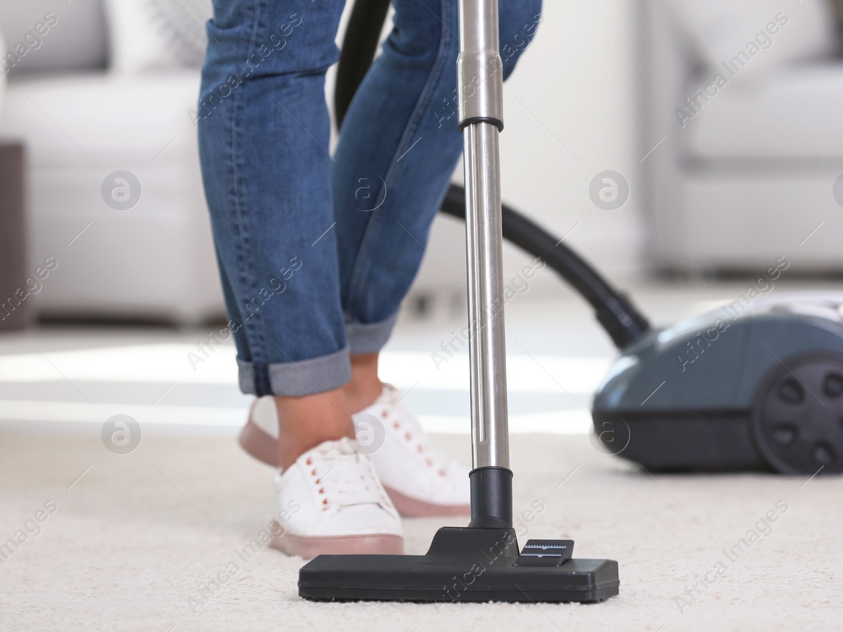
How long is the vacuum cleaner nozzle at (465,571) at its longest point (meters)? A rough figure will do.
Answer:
About 0.25 m, I think.
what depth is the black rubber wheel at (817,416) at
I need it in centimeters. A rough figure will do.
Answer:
The camera is 175 cm from the black rubber wheel at (817,416).
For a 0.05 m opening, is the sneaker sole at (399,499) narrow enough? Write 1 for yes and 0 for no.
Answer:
0
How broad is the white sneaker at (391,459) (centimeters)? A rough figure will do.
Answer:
I'd say 9 cm.
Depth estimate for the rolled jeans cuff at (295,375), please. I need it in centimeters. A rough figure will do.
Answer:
The rolled jeans cuff at (295,375) sits about 152 cm away.
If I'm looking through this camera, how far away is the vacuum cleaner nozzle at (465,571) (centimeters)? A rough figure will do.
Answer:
I'd estimate 135 cm.
